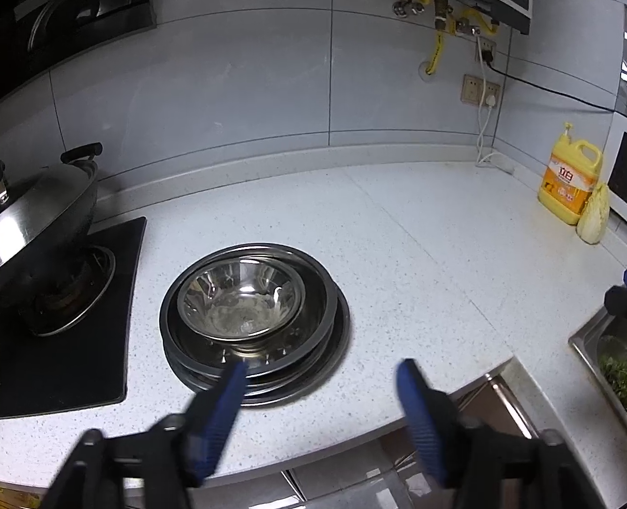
**Which is farther away in this picture, the spot at pixel (126,106) or the spot at pixel (444,480)?**
The spot at pixel (126,106)

**Where in the image do you see a steel bowl, and how far from the camera (in mm)?**
(240,298), 333 millimeters

**How far does the spot at pixel (461,101) lie from the point of view of this shot?**
690 millimeters

